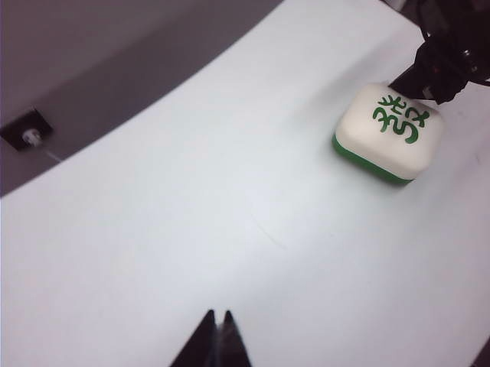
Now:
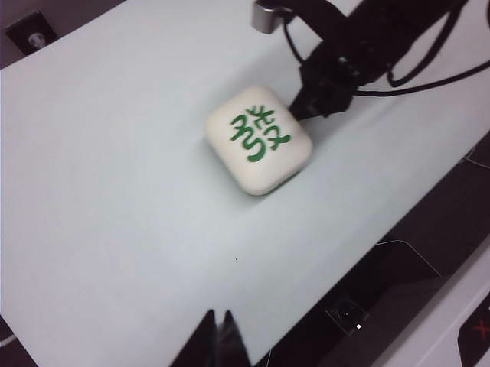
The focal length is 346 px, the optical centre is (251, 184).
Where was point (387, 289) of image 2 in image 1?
out of view
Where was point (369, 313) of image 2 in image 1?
out of view
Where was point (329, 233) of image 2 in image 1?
out of view
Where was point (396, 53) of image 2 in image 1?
moved
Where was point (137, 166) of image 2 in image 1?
[147, 318]
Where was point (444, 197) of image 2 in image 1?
hidden
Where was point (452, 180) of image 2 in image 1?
hidden
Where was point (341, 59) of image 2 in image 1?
moved
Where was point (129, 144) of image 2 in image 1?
[137, 289]
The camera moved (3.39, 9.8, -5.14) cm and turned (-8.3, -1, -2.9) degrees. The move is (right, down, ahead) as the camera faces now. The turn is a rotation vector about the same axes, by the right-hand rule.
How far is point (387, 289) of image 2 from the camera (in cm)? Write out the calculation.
Match in image 1: out of view, so can't triangulate
Estimated depth ≈ 94.9 cm
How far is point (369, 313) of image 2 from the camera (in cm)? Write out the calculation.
Match in image 1: out of view, so can't triangulate
Estimated depth ≈ 90.0 cm
